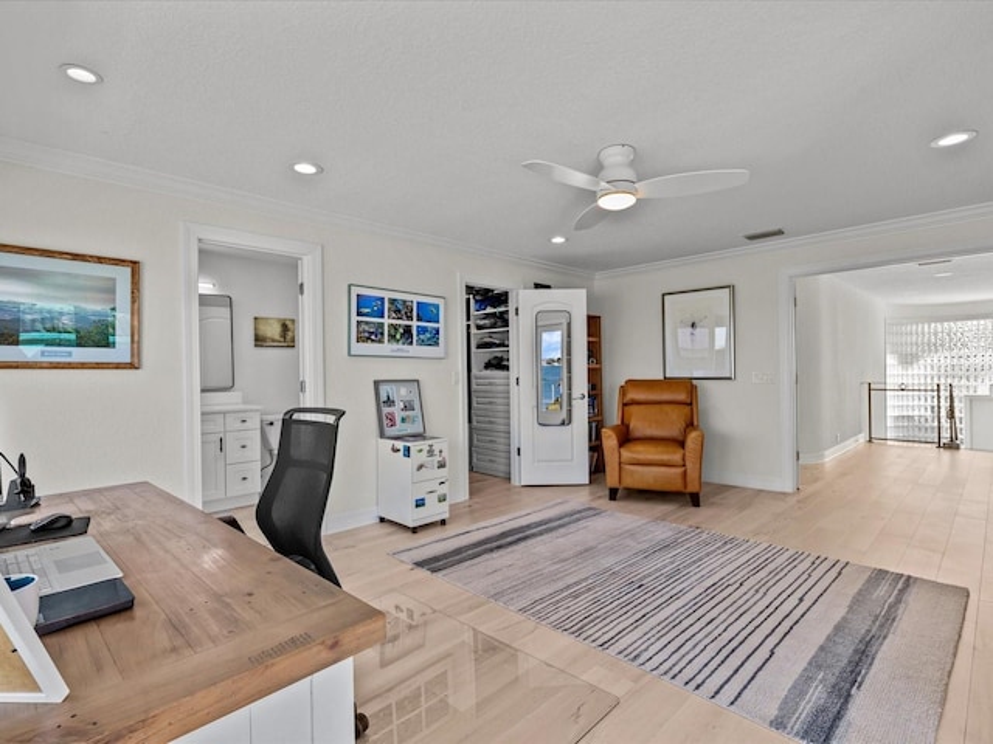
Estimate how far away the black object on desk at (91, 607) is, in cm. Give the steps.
Edge pixels: (35, 626), (134, 595)
Real span: about 18.2 cm
Span in the image = sqrt((134 - 35)^2 + (626 - 595)^2) = 104 px
Focal length: about 520 px
Distance from the camera = focal length * real span / span in the image = 520 * 18.2 / 104 = 91.0 cm
